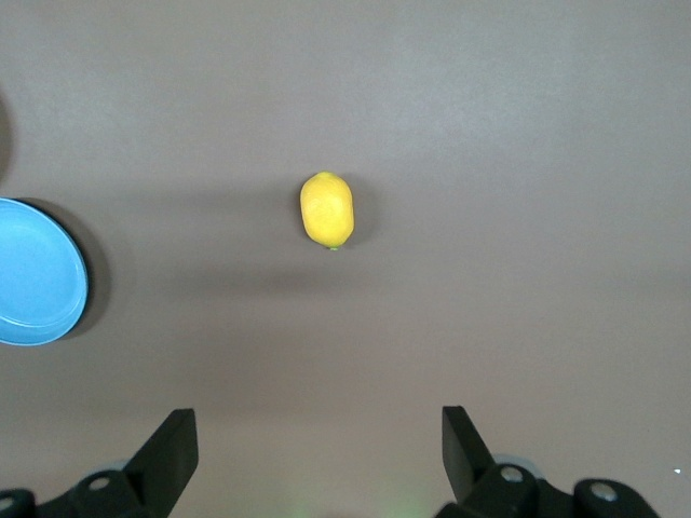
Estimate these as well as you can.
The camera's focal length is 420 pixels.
In the gripper's forward direction, the gap from the tips to the lemon measures 0.302 metres.
To line up on the lemon, the camera view shows the gripper should go up.
